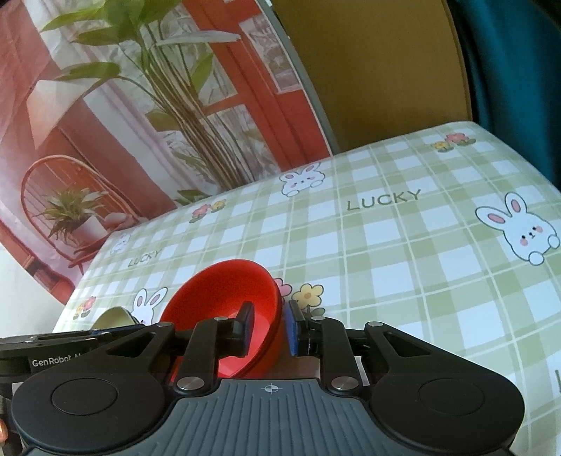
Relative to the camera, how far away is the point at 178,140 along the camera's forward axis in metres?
0.484

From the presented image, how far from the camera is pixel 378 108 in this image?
39.9 cm

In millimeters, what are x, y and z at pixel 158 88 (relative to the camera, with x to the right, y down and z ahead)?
(-202, -295, 395)

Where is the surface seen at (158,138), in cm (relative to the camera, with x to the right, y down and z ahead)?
(-22.6, -22.8, 48.2)

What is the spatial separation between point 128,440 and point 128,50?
54.3cm

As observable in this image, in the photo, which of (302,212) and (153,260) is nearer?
(302,212)

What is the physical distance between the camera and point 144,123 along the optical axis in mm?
454

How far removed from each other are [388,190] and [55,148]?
0.717 meters

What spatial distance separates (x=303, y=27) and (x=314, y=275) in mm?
391

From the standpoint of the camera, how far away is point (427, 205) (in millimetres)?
249

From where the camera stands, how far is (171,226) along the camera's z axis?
0.503 meters

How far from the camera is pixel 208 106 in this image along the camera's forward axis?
426 millimetres

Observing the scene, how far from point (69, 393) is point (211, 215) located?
1.386 ft

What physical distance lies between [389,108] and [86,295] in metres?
0.730

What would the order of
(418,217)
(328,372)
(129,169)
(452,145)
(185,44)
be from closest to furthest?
(328,372) < (418,217) < (452,145) < (185,44) < (129,169)

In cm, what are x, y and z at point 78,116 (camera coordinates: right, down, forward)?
(-41.3, -28.8, 41.4)

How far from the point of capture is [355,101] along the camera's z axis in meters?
0.399

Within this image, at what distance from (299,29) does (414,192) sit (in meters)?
0.320

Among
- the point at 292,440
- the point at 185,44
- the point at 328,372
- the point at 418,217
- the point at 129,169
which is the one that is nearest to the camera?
the point at 292,440

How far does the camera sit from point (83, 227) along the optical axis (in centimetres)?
67.6

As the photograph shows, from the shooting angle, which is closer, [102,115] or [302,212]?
[302,212]

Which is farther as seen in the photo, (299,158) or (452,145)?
(299,158)

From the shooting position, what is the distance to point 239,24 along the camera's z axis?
0.309 m
